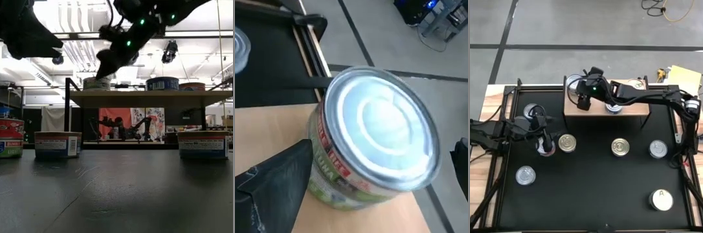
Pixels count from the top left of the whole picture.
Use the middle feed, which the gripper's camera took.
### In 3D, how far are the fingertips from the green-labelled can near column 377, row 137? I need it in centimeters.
roughly 1.3 cm

